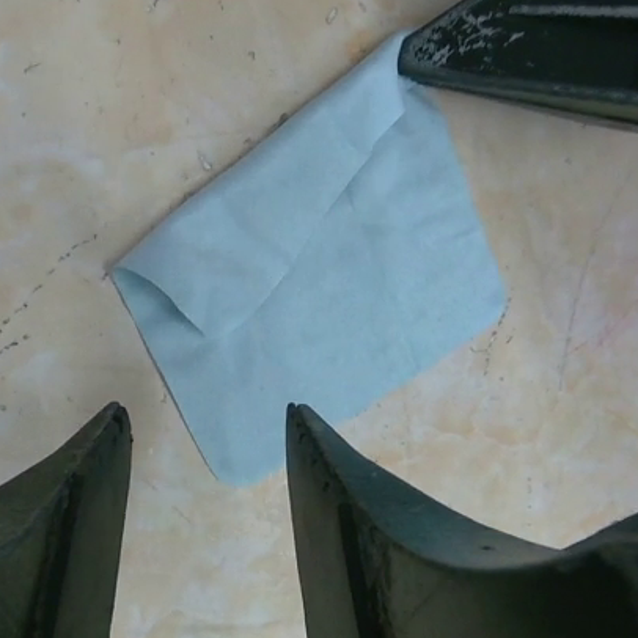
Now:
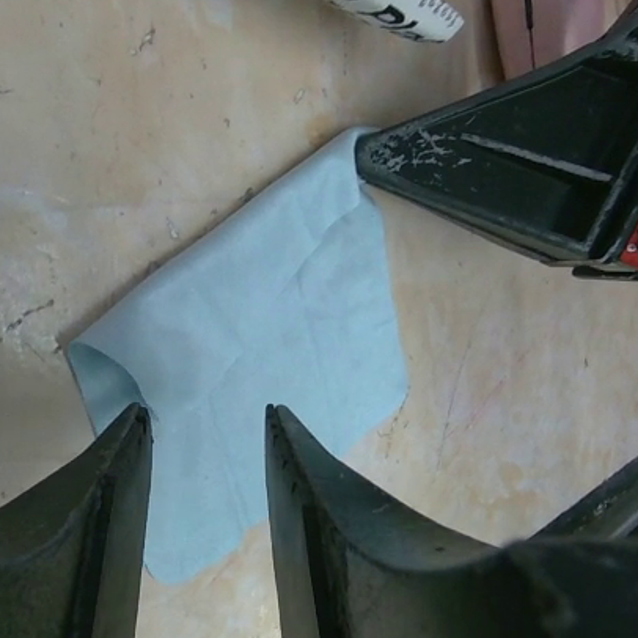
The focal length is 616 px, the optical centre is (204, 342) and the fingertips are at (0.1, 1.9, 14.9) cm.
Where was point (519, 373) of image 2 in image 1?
out of view
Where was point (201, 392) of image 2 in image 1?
[248, 309]
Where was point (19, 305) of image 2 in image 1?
[67, 240]
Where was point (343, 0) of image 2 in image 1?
out of view
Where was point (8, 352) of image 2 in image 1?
[62, 280]
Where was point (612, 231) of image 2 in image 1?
out of view
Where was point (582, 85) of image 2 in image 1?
out of view
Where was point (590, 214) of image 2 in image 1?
out of view
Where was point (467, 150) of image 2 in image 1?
[518, 23]
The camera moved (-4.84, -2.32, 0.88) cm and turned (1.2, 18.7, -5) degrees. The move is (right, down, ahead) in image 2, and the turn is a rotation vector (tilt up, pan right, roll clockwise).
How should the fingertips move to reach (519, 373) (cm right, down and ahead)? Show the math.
Match in image 1: out of view, so can't triangulate
Estimated depth ≈ 31.8 cm
Right of the camera = (x - centre x) · depth / focal length = (519 - 204) · 31.8 / 616 = 16.3 cm
Down from the camera = (y - centre y) · depth / focal length = (373 - 342) · 31.8 / 616 = 1.6 cm
Offset = (right, down, depth) - fingertips = (16.3, 1.6, 31.8) - (0.1, 1.9, 14.9) = (16.2, -0.3, 16.9) cm
Between the fingers? no
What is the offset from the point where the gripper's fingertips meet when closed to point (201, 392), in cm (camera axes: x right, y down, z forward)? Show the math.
Match in image 1: (248, 309)
Lens distortion: small
With the camera's turn undone = (248, 309) rotated by (-1.2, -18.7, 5) degrees = (46, 316)
Parallax in x = 46 - 201 = -155 px
Pixels from centre = 46 - 204 = -158 px
Depth = (focal length · move right - pixels from centre · move ahead) / parallax = (616 · (-4.84) - (-158) · 0.88) / (-155) = (-2981.44 - (-139.04)) / (-155) = -2842.4 / (-155) = 18.3 cm
Right of the camera = (x - centre x) · depth / focal length = (201 - 204) · 18.3 / 616 = -0.1 cm
Down from the camera = (y - centre y) · depth / focal length = (392 - 342) · 18.3 / 616 = 1.5 cm
Offset = (right, down, depth) - fingertips = (-0.1, 1.5, 18.3) - (0.1, 1.9, 14.9) = (-0.2, -0.4, 3.4) cm
Between the fingers? no
